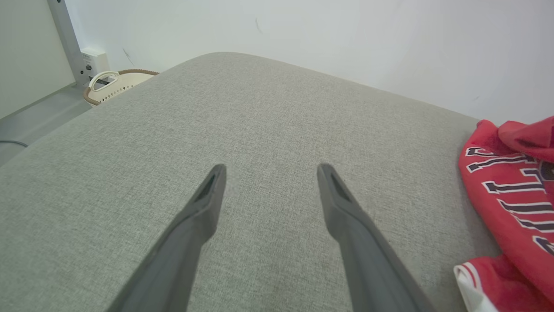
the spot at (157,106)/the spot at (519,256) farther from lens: the spot at (157,106)
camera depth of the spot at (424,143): 0.264 m
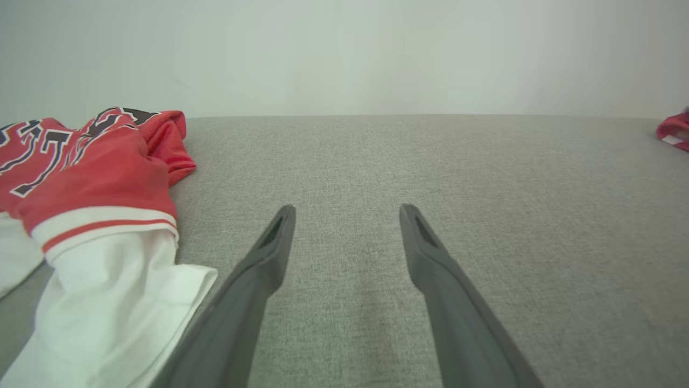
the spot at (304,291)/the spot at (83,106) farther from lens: the spot at (83,106)
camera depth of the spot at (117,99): 0.474 m
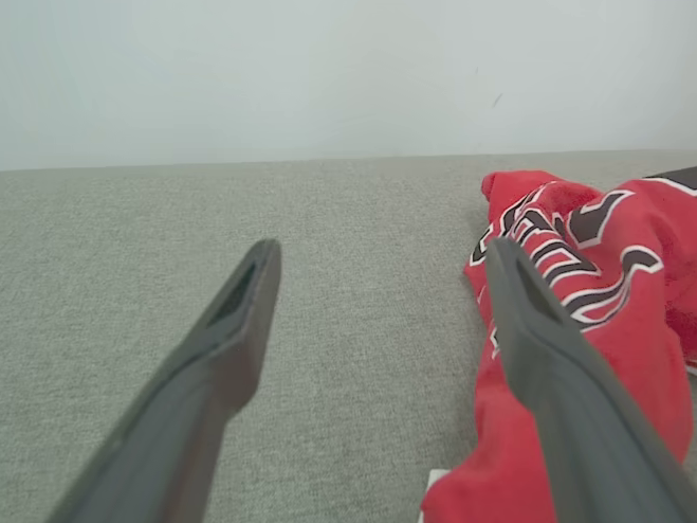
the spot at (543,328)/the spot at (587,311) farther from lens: the spot at (587,311)
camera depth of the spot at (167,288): 0.261 m
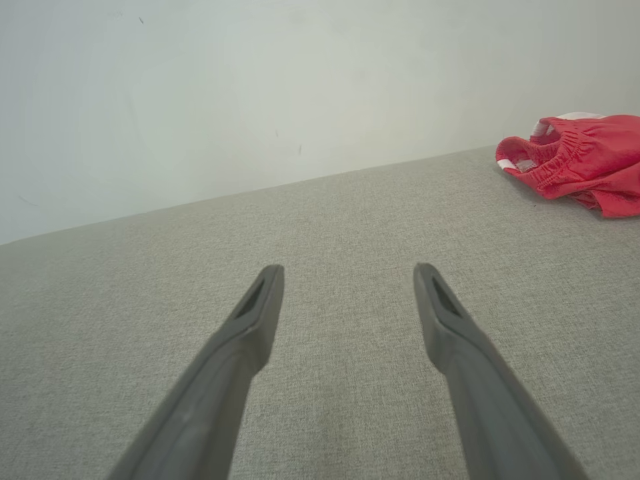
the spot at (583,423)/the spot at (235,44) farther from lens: the spot at (235,44)
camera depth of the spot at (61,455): 0.185 m
